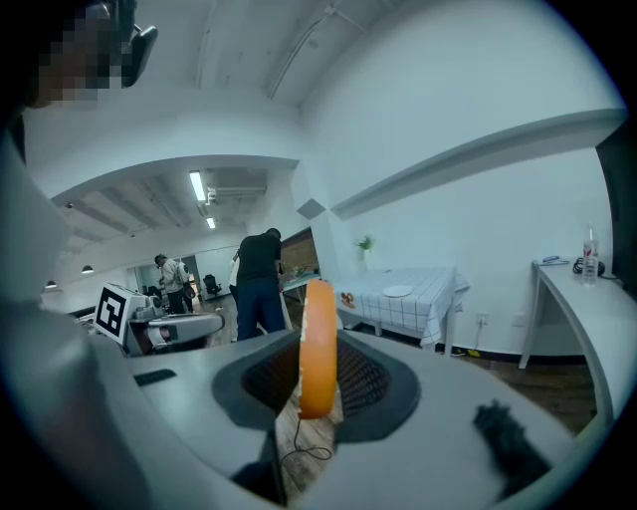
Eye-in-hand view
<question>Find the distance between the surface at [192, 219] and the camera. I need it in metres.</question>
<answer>Approximately 4.99 m</answer>
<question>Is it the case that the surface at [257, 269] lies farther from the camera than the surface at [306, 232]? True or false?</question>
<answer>False</answer>
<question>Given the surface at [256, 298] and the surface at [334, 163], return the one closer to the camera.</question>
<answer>The surface at [256, 298]</answer>
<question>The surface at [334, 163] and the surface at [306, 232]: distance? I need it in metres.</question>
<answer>Approximately 1.28 m</answer>
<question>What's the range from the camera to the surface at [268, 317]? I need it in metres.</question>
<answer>Approximately 1.19 m</answer>
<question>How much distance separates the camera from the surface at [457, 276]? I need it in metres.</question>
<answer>Approximately 0.83 m</answer>
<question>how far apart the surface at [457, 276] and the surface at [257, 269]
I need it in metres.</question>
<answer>Approximately 1.55 m</answer>
